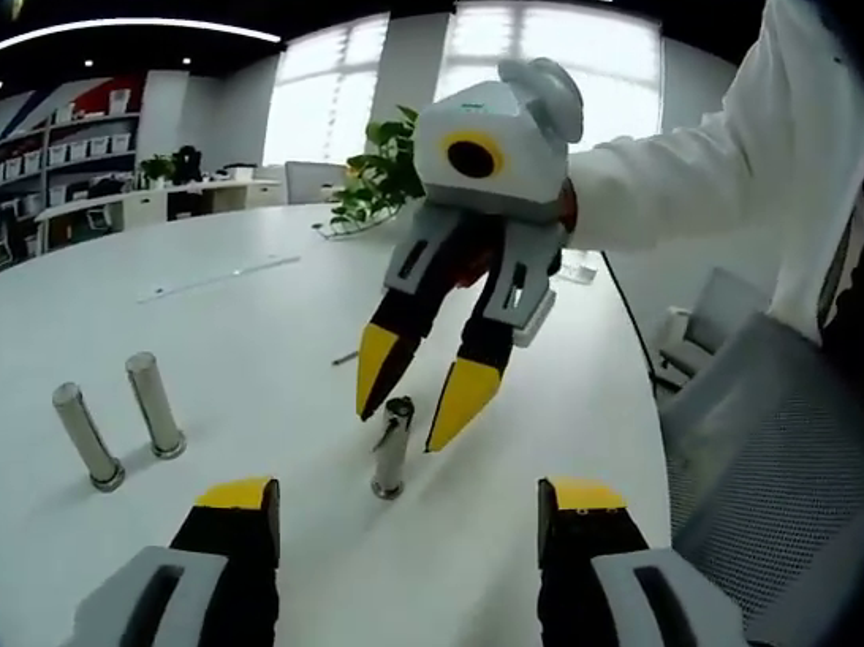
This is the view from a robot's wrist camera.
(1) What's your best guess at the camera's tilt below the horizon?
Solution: Approx. 24 deg
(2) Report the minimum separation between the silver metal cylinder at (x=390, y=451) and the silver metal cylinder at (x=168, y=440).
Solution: Approx. 12 cm
